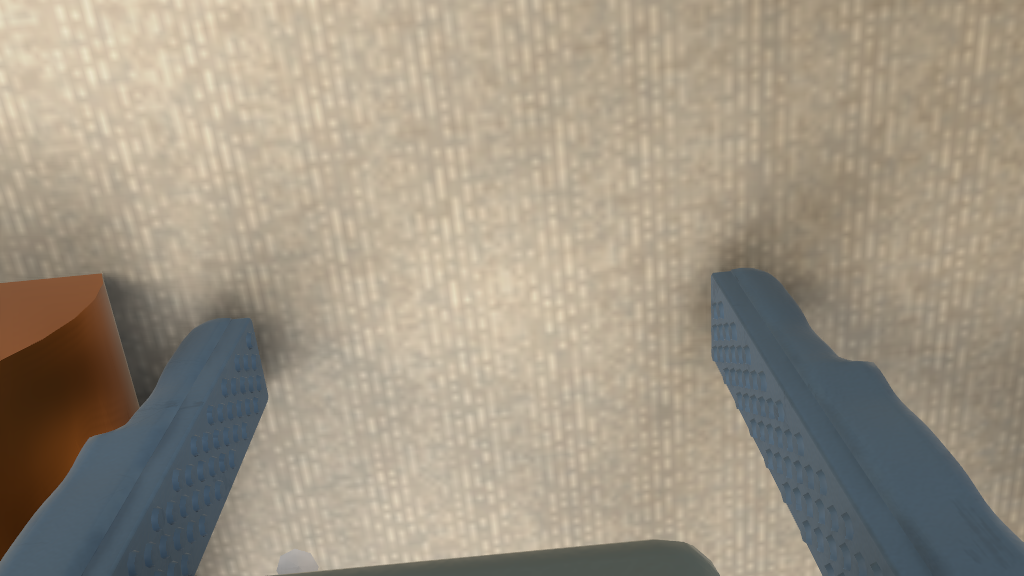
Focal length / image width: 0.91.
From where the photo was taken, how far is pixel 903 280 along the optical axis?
171mm

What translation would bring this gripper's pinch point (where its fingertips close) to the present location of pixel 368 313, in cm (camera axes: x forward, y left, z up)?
(0.2, 2.1, 0.4)

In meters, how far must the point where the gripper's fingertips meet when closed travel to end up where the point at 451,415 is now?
0.020

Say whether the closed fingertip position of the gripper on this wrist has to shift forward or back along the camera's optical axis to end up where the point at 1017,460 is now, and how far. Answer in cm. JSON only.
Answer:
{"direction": "forward", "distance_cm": 1.9}

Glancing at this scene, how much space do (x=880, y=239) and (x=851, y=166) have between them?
0.015 m

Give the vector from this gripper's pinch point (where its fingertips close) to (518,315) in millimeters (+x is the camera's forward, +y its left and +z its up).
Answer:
(3, -6, 4)

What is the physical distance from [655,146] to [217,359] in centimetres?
8.1

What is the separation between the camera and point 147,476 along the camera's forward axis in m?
0.120

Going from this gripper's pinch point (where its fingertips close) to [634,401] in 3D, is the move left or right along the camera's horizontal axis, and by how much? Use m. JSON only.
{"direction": "right", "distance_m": 0.028}

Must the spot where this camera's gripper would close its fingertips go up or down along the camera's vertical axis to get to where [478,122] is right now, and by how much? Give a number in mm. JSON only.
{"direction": "up", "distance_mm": 37}

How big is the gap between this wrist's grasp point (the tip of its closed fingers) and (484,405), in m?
0.017

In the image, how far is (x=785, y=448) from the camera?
12.4cm

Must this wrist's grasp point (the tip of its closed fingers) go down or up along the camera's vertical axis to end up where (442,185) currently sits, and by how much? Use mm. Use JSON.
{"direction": "up", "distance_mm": 26}

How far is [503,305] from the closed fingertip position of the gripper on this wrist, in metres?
0.007

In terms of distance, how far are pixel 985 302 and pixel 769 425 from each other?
67 mm

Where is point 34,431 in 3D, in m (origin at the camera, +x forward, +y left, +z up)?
(0.141, 0.072, -0.022)

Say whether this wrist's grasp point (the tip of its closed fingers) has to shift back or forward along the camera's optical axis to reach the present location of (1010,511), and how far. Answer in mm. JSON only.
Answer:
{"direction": "forward", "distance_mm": 24}

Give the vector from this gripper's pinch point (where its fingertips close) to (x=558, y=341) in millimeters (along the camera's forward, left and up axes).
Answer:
(6, -13, -1)

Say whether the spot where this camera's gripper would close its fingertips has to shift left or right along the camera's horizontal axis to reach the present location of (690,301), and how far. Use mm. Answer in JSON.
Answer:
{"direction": "right", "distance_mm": 38}

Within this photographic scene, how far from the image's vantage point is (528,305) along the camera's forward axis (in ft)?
0.561
